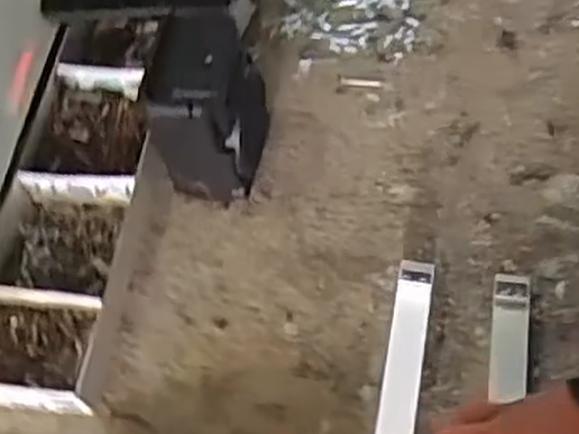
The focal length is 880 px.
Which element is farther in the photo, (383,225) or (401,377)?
(383,225)

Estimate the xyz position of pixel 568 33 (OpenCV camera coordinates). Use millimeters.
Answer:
(248, -164, 762)

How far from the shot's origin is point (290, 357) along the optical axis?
2.156 feet

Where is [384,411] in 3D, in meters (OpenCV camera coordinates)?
(0.063, 0.127, 0.574)

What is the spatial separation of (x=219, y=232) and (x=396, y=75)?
209 mm

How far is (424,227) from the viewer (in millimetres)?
693

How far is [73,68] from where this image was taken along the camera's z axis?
2.459ft

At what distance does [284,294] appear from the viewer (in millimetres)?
680

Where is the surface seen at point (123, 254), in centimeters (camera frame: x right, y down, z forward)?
(-13.0, 2.9, 70.3)

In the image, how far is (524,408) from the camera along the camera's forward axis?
53.7 centimetres

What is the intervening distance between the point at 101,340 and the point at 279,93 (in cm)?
25.7

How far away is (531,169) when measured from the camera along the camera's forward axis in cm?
69.7

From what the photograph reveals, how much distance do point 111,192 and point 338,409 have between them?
24.9 cm

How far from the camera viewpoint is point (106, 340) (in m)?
0.68

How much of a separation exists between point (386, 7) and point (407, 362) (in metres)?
0.35

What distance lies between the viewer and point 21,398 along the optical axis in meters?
0.64

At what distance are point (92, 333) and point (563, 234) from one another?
36.7cm

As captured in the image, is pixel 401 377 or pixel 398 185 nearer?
pixel 401 377

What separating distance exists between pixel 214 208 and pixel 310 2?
223 mm

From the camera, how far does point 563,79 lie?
73.8cm
